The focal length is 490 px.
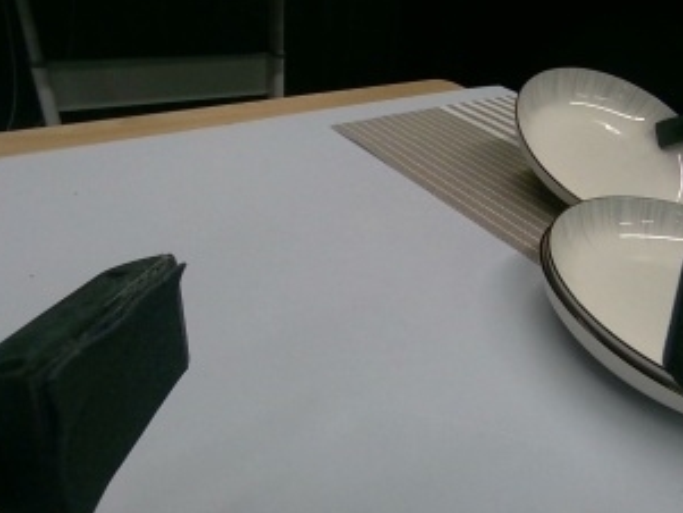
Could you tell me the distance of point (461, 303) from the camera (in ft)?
0.938

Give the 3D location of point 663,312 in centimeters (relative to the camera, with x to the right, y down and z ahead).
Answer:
(19.7, 3.4, 28.6)

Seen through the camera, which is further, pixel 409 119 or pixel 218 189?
pixel 409 119

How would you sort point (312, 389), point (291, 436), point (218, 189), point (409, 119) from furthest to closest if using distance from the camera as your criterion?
point (409, 119) > point (218, 189) > point (312, 389) > point (291, 436)

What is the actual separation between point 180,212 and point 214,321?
11.1 centimetres

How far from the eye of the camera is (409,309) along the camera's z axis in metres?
0.277

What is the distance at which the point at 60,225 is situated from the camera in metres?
0.315

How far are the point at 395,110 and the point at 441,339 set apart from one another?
1.138 ft

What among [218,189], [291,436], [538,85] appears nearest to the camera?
[291,436]

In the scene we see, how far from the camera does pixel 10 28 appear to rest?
1.378m

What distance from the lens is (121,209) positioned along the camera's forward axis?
0.335m

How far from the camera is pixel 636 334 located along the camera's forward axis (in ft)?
0.872

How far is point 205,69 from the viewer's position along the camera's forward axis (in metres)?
1.673

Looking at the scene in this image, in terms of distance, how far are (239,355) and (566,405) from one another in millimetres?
159

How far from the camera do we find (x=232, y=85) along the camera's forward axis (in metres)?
1.745

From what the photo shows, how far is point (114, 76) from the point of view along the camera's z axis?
155.6 centimetres

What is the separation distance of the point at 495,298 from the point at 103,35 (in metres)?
1.587

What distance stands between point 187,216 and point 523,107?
28.2 centimetres

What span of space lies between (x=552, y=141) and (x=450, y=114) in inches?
6.08

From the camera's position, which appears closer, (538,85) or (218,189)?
(218,189)

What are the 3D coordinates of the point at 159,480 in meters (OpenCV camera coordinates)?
(-0.067, 0.083, 0.189)

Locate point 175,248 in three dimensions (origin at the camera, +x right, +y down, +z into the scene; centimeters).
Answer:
(-10.0, -0.5, 30.6)

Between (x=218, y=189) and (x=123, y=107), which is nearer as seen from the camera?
(x=218, y=189)
